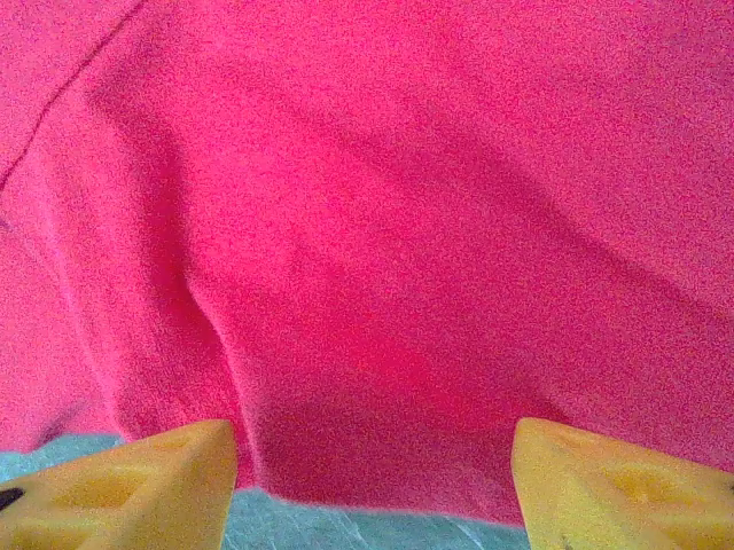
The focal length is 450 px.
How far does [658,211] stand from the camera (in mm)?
100

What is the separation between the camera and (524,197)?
0.353ft

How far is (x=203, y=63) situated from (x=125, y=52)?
20 millimetres

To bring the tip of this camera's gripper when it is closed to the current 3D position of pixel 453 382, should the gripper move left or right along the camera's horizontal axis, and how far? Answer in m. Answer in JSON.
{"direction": "right", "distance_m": 0.021}

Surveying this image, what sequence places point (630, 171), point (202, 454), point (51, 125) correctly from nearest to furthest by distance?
point (202, 454)
point (630, 171)
point (51, 125)

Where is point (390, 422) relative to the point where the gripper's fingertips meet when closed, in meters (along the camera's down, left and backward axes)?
(0.005, -0.005, -0.025)

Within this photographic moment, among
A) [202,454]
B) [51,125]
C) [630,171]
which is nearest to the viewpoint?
[202,454]

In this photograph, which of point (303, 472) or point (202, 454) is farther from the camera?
point (303, 472)

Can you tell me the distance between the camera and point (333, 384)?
0.388 ft

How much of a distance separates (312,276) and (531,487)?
2.77 inches

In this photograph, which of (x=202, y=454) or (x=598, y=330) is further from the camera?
(x=598, y=330)

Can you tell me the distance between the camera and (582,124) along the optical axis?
10.1 cm

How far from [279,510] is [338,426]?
0.066 metres

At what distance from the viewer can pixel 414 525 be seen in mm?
143

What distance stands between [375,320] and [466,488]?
0.168 feet

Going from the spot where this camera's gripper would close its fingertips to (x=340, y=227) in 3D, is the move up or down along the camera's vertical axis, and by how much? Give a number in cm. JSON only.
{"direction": "up", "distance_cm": 4.7}

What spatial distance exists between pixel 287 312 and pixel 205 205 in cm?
3.7

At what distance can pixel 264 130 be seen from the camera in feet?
0.387

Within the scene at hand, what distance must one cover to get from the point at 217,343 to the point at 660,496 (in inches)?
4.23

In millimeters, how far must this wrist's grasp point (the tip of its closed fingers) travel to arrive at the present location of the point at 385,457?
33

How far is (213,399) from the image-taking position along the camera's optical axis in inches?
5.01

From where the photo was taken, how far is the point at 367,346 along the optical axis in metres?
0.119

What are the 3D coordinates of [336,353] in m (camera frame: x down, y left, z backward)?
(0.022, 0.009, -0.119)

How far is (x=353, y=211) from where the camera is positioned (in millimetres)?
118

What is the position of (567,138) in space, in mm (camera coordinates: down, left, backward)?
(-31, -45, -103)

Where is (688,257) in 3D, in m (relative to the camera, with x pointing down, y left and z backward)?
(-0.003, -0.071, -0.100)
